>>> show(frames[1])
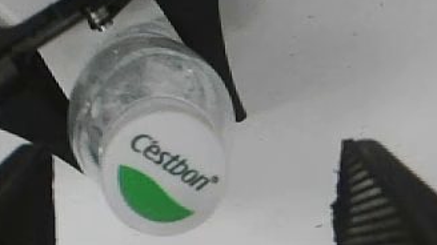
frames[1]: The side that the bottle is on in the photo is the left.
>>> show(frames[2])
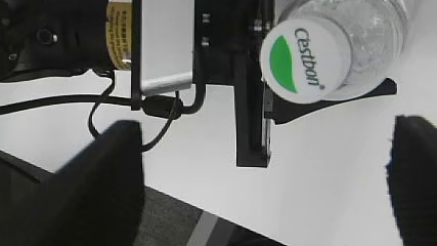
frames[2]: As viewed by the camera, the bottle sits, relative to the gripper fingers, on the right.
